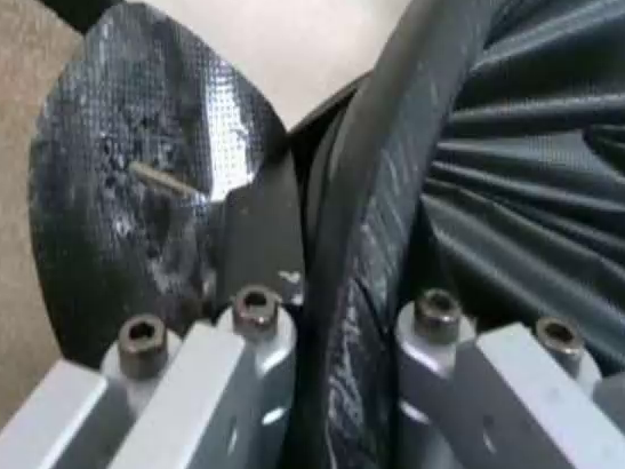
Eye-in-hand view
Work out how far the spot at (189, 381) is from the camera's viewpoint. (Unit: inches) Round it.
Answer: 3
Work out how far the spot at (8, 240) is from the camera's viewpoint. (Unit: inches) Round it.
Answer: 16
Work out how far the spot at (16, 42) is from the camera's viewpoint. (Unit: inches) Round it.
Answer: 19
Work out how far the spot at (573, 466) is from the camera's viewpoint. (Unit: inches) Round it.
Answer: 3
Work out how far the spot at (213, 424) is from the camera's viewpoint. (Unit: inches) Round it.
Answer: 3
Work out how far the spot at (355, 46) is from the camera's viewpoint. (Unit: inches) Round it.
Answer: 21
